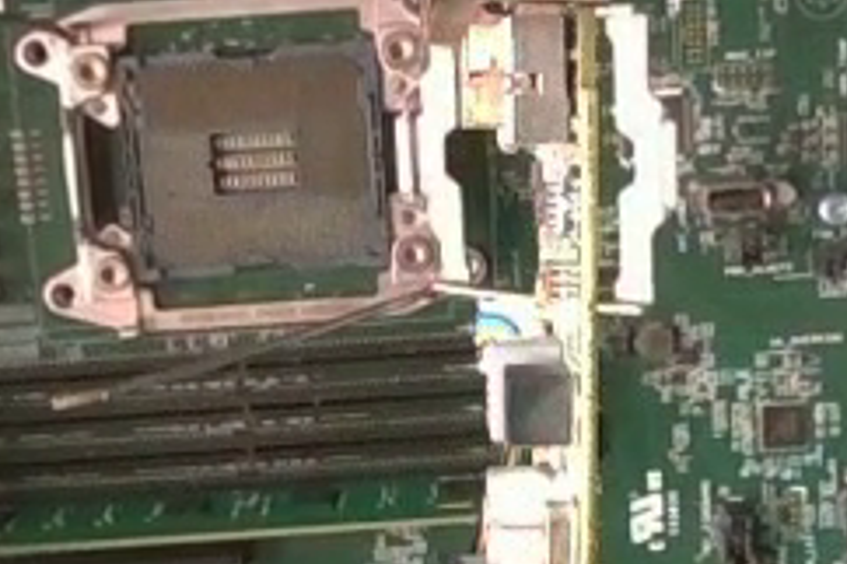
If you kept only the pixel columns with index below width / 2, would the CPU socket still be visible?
yes
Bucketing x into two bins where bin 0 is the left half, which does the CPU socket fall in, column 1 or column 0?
column 0
